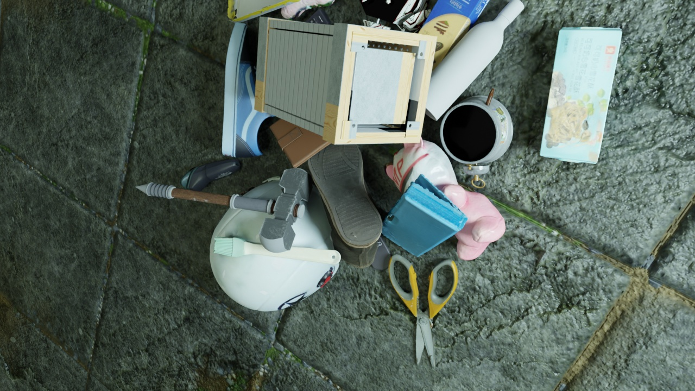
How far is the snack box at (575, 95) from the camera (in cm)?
67.5
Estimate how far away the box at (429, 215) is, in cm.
75.0
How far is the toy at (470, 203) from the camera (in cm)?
76.8
